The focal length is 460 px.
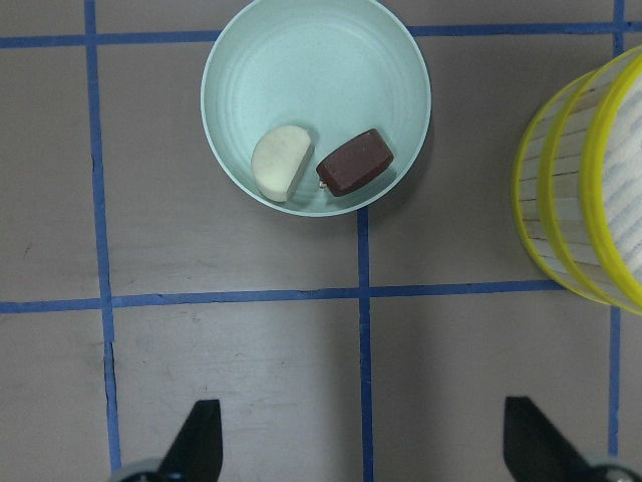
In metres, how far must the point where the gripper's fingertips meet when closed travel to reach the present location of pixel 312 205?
0.276

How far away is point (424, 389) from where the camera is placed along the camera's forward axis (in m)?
0.446

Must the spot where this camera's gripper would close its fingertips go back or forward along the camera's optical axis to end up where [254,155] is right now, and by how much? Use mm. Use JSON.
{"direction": "forward", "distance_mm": 233}

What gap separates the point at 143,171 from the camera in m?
0.427

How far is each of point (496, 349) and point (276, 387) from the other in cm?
21.3

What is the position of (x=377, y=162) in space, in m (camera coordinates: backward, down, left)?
(-0.388, -0.065, -0.044)

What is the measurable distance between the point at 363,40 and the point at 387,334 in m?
0.273

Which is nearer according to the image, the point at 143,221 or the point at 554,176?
the point at 554,176

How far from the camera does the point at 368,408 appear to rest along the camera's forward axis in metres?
0.445

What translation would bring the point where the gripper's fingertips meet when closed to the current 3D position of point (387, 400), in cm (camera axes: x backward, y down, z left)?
(-28.5, 9.5, -4.8)

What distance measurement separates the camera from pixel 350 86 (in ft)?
1.392

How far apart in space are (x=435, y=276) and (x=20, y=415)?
415mm

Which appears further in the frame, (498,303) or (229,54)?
(498,303)

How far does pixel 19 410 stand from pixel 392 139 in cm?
43.4

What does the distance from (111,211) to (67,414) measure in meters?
0.198

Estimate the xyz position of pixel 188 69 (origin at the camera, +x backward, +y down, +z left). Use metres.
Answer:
(-0.422, -0.155, 0.125)

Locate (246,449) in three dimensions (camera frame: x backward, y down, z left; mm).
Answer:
(-445, 201, 76)

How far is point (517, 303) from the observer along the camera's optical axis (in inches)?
17.44

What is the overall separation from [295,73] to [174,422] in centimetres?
34.6

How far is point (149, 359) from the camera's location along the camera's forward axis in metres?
0.437

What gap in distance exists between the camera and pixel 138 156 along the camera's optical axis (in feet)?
1.398

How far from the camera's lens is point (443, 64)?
1.403ft

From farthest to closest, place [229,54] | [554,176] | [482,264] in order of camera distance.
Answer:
[482,264]
[229,54]
[554,176]

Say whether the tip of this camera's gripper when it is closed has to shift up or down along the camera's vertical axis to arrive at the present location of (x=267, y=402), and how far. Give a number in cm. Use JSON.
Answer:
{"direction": "down", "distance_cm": 9.6}

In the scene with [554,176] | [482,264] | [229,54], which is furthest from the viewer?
[482,264]

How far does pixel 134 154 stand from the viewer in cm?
42.6
